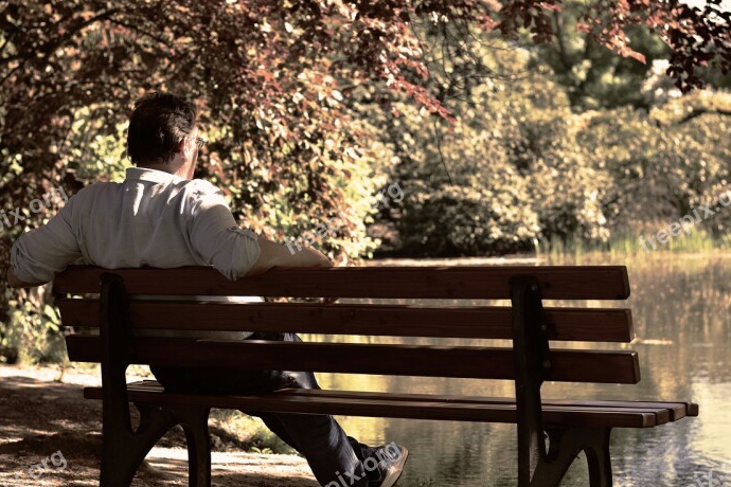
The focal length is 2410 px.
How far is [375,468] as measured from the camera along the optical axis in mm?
8594

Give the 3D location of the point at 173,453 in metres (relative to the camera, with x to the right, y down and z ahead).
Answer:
(-0.95, 1.04, 11.90)

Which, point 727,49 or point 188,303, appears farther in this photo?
point 727,49

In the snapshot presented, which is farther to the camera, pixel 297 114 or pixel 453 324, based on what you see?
pixel 297 114

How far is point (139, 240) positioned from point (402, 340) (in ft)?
57.1

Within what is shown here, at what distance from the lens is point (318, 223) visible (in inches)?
603

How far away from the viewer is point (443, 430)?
627 inches

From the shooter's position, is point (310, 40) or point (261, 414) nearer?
point (261, 414)

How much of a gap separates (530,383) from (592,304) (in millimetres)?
21393

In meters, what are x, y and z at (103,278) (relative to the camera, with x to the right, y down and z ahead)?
(-0.85, 0.12, 7.85)

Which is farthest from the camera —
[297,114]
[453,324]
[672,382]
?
[672,382]

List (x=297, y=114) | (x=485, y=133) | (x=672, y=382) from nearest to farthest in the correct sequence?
1. (x=297, y=114)
2. (x=672, y=382)
3. (x=485, y=133)

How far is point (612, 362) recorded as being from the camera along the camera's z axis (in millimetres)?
6680

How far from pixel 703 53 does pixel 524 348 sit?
5441mm

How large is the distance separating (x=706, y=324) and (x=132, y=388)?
711 inches

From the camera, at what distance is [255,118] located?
13.8 m

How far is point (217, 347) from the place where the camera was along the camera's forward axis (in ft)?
25.3

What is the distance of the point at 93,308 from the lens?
26.7ft

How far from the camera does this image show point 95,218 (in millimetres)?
7879

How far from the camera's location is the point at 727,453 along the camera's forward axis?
1413 cm

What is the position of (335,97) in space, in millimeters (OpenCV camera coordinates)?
(-183, -884, 14645)

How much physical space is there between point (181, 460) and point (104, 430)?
3.53m

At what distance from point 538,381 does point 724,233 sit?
41773mm
